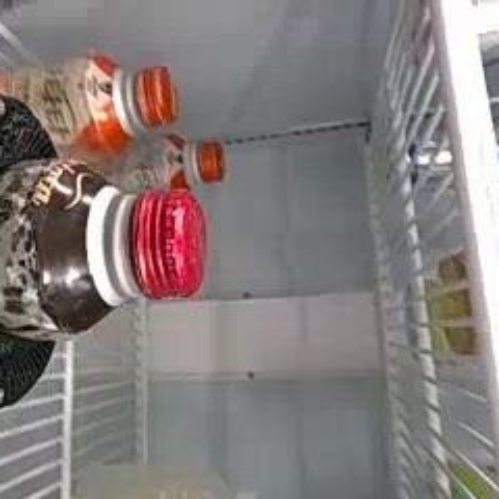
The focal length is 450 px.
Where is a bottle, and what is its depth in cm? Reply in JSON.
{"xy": [13, 250], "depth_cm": 12.1}
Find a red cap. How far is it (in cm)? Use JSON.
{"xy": [169, 233], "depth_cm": 12.4}
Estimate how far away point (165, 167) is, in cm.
40.4
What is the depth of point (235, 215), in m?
0.555
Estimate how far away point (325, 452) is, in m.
0.486
